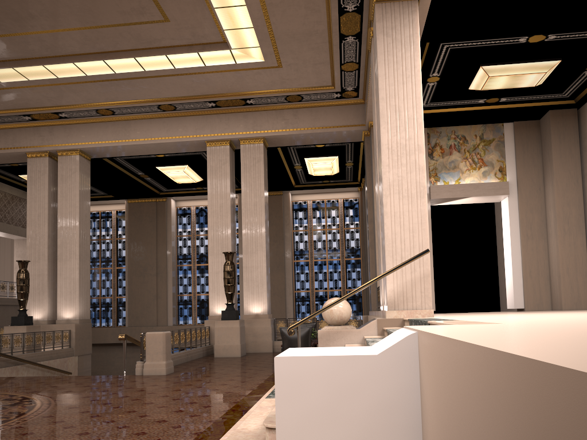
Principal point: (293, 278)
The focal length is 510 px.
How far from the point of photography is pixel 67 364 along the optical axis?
47.8ft

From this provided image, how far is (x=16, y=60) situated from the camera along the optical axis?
40.4 ft

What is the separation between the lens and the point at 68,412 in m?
5.94

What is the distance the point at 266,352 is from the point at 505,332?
1208cm

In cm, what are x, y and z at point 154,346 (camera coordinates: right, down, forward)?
(-264, 131, 957)

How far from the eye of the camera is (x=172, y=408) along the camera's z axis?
6007 millimetres

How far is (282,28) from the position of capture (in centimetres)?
1105

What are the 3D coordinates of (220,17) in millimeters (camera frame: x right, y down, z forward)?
(-1517, -5451, 10564)

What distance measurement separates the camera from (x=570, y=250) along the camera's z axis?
13.3 metres

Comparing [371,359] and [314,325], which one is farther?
[314,325]

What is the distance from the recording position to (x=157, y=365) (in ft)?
31.3

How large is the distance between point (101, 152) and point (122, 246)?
25.2 ft

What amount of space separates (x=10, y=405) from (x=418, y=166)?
22.5ft

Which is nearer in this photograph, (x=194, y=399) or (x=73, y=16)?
(x=194, y=399)

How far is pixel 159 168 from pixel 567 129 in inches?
512

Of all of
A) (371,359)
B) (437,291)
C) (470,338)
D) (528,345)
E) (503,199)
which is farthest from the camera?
(437,291)

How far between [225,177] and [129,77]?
3738mm

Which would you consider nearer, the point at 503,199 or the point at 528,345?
the point at 528,345

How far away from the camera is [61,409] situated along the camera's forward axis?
617 cm

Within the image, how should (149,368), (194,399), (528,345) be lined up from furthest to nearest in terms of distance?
(149,368) > (194,399) > (528,345)

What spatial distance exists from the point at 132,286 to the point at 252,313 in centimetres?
950

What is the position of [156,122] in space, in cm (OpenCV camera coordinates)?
(-416, -472, 1532)

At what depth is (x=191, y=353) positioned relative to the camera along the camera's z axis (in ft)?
41.0
